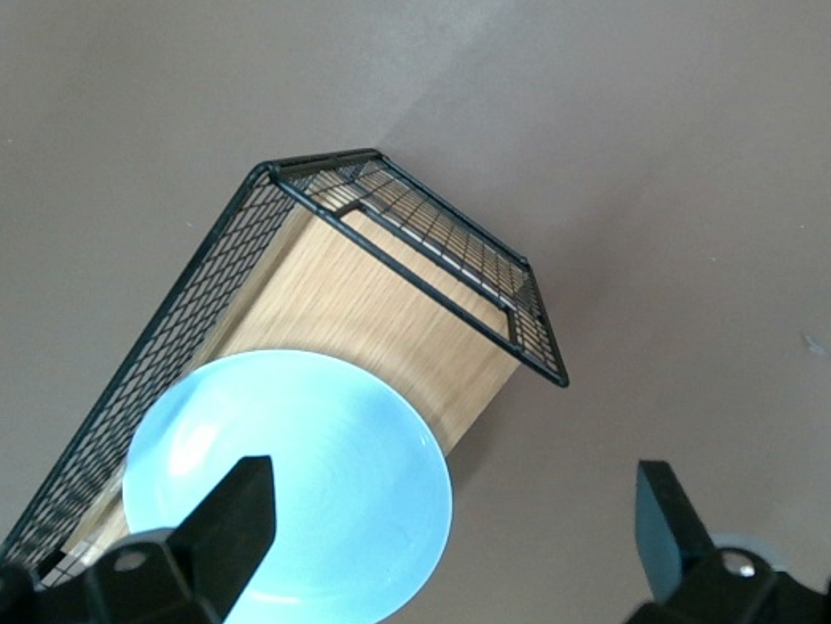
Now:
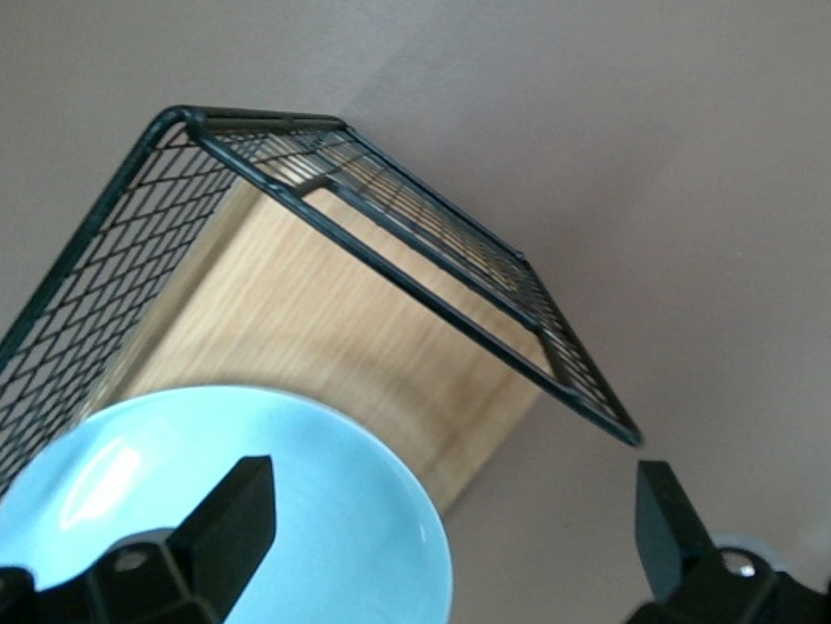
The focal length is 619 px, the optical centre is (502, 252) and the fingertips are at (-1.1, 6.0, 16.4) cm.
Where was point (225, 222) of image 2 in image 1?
[289, 233]
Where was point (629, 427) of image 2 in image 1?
[562, 378]
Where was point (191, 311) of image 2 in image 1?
[265, 296]
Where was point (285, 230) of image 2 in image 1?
[331, 239]
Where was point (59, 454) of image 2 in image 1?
[174, 397]
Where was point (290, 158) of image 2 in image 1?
[334, 188]
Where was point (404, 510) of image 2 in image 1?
[418, 450]
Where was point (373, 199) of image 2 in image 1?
[394, 216]
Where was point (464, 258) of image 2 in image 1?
[462, 260]
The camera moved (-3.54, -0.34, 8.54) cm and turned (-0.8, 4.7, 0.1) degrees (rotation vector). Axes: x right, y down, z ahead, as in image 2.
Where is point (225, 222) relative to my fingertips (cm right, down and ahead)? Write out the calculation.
Same point in image 1: (289, 233)
Lens distortion: small
Corrected for the turn = (289, 233) rotated by (0.8, -4.7, -0.1) degrees = (230, 224)
Parallax in x = 230 - 225 = 5 px, too small to triangulate
Estimated depth ≈ 24.1 cm
Right of the camera = (x - centre x) · depth / focal length = (225 - 502) · 24.1 / 619 = -10.8 cm
Down from the camera = (y - centre y) · depth / focal length = (222 - 252) · 24.1 / 619 = -1.2 cm
From the fingertips = (right, down, depth) - fingertips = (-10.8, -1.2, 24.1) - (-1.1, 6.0, 16.4) = (-9.7, -7.2, 7.7) cm
Between the fingers? no
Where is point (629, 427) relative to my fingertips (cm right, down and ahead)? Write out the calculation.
Same point in image 1: (562, 378)
Lens distortion: small
Corrected for the turn = (562, 378) rotated by (0.8, -4.7, -0.1) degrees = (511, 368)
Parallax in x = 511 - 629 = -118 px
Pixels from centre = 511 - 502 = 9 px
Depth = (focal length · move right - pixels from centre · move ahead) / parallax = (619 · (-3.54) - 9 · 8.54) / (-118) = (-2191.26 - 76.86) / (-118) = -2268.12 / (-118) = 19.2 cm
Right of the camera = (x - centre x) · depth / focal length = (629 - 502) · 19.2 / 619 = 3.9 cm
Down from the camera = (y - centre y) · depth / focal length = (427 - 252) · 19.2 / 619 = 5.4 cm
From the fingertips = (right, down, depth) - fingertips = (3.9, 5.4, 19.2) - (-1.1, 6.0, 16.4) = (5.0, -0.6, 2.8) cm
Between the fingers? no
